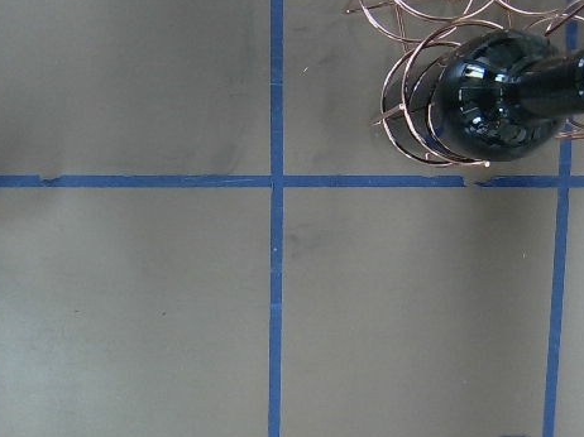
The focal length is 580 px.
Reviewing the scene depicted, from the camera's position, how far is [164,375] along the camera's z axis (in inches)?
18.98

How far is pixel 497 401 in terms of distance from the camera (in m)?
0.502

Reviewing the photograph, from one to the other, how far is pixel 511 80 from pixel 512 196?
21.1 centimetres

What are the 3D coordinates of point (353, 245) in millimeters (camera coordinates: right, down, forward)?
(50, 22, 482)

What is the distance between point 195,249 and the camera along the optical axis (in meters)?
0.474

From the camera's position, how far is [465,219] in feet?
1.595

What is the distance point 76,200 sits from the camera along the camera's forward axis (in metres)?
0.465

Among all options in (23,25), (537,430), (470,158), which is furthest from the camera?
(537,430)

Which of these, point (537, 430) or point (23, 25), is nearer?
point (23, 25)

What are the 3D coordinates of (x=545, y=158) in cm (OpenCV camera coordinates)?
(20.7, -4.9, 48.6)

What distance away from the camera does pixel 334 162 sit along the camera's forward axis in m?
0.475

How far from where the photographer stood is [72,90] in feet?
1.501

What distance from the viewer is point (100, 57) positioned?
457 mm

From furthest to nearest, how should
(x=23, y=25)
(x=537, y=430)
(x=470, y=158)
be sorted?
(x=537, y=430), (x=23, y=25), (x=470, y=158)

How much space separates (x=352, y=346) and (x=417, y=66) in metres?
0.236

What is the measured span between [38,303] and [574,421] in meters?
0.466

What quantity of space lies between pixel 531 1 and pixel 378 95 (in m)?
0.143

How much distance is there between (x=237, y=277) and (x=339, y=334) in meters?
0.098

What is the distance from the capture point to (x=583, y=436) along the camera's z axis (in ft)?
1.672

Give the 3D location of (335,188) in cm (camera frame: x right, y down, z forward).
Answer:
(3.5, -2.4, 47.7)

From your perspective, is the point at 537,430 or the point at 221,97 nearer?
the point at 221,97

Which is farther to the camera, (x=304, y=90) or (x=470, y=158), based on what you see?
(x=304, y=90)

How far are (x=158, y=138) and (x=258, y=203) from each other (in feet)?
0.312
